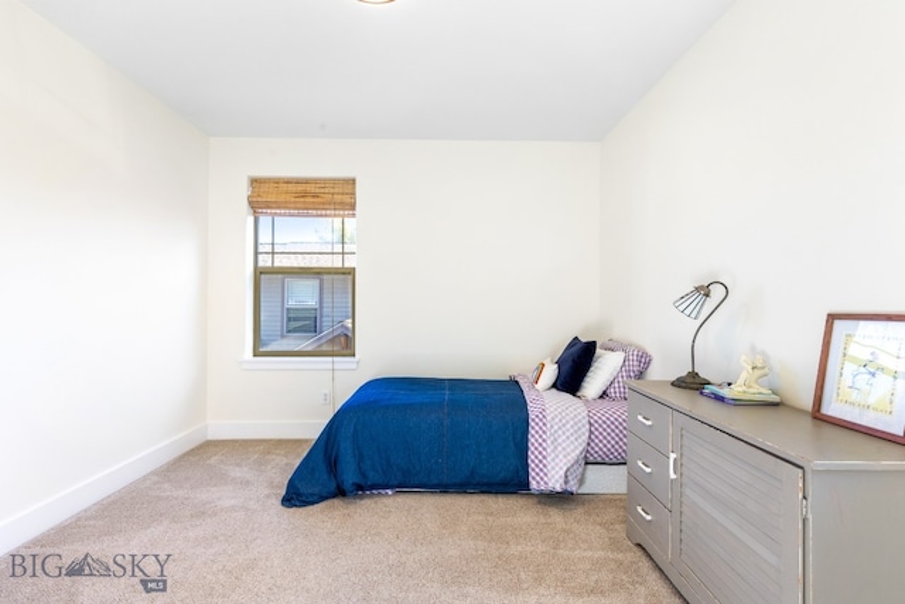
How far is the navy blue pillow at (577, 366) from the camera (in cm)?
293.9
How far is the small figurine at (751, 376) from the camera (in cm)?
169.3
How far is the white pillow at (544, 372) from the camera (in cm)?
300.6
